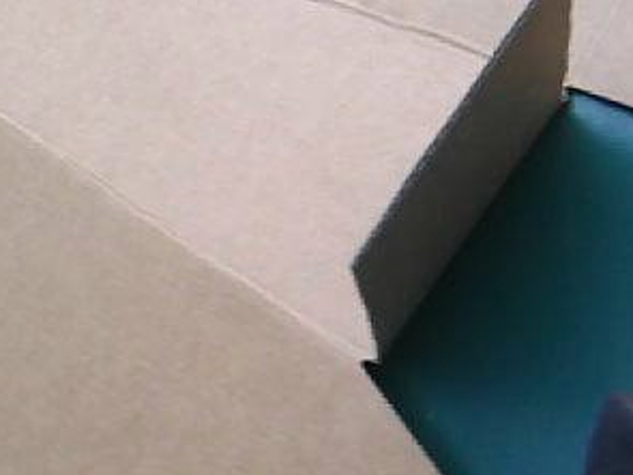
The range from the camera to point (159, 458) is 34.2 cm.
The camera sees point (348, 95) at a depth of 35.3 cm.
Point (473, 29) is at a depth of 33.5 cm.
